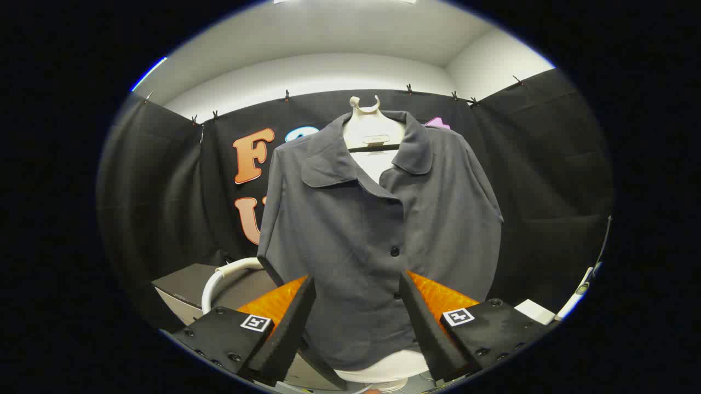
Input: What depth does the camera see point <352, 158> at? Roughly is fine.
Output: 286 millimeters
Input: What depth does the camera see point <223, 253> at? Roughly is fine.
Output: 971 millimeters
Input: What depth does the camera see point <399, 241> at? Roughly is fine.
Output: 284 millimeters
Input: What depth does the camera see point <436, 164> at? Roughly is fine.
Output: 297 millimeters
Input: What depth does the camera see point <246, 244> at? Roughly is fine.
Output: 1000 millimeters
